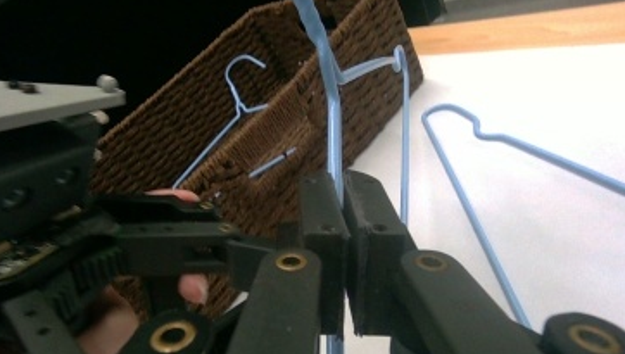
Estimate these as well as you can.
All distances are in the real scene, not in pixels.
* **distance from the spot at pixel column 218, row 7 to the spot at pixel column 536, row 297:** 41 inches.
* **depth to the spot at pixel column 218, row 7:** 40 inches.
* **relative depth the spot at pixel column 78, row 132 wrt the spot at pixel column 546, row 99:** -7 inches.
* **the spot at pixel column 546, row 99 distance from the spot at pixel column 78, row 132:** 13 inches.
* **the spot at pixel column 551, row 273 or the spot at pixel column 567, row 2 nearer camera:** The spot at pixel column 551, row 273.
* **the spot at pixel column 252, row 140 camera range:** 12 inches.
